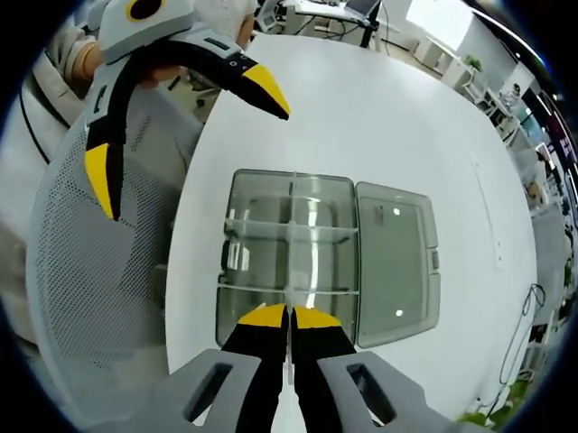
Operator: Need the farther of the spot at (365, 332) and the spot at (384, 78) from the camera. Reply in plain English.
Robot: The spot at (384, 78) is deeper.
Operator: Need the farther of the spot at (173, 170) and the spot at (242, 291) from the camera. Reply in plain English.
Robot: The spot at (173, 170) is deeper.
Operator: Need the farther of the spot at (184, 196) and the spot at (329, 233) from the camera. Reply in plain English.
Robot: The spot at (184, 196) is deeper.
